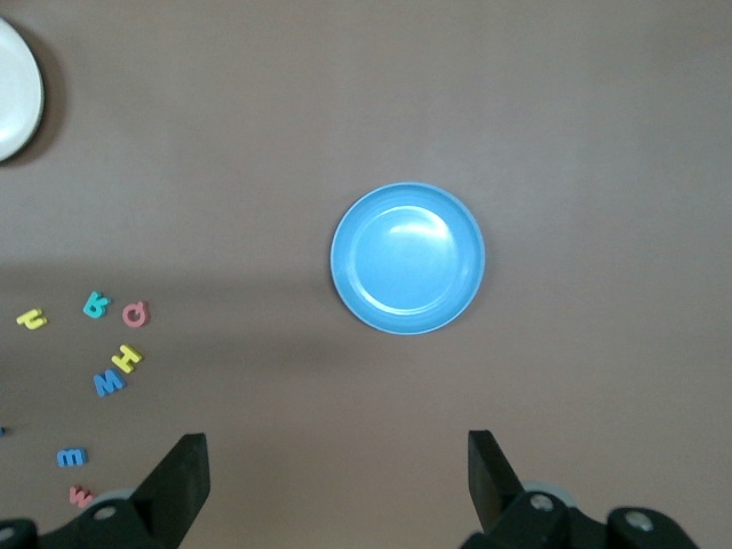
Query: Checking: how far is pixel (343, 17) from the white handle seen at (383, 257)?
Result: I don't see the white handle anywhere in the frame.
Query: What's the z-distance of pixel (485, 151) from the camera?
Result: The depth is 57.9 cm.
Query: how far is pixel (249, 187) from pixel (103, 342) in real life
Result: Looks like 30.8 cm.
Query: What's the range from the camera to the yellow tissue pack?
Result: I can't spot any yellow tissue pack.
